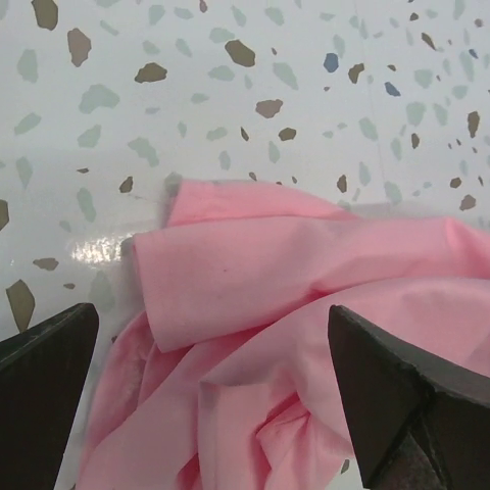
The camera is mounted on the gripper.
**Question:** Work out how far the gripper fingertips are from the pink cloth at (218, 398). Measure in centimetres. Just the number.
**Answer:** 5.5

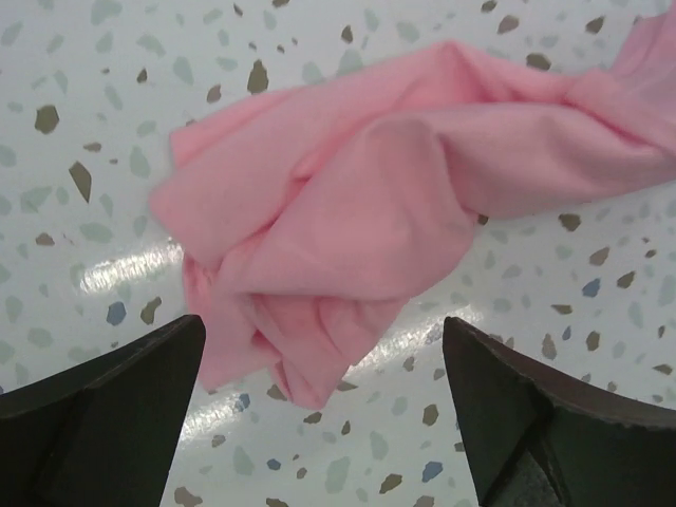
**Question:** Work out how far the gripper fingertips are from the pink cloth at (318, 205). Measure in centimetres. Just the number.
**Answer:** 11.5

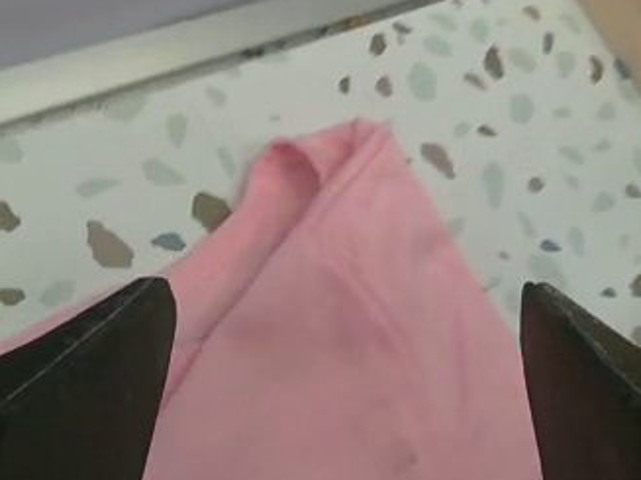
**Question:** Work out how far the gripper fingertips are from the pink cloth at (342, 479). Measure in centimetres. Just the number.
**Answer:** 15.0

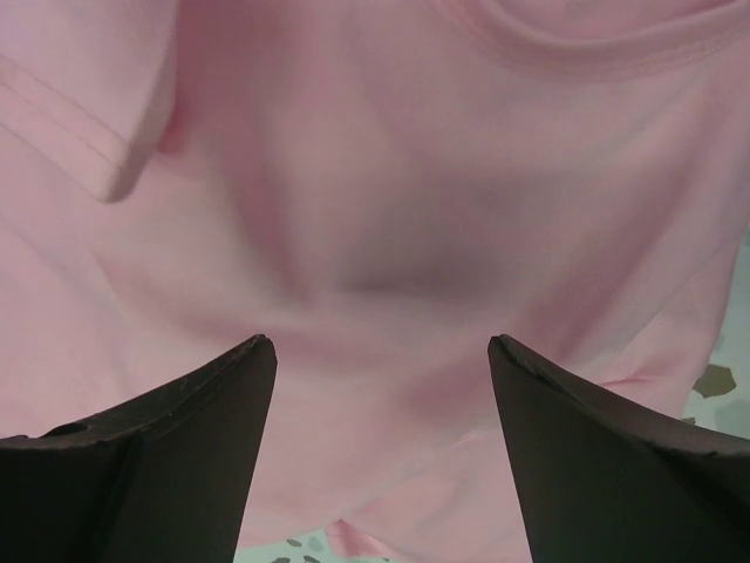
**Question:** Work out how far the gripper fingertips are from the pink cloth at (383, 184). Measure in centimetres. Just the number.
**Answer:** 5.2

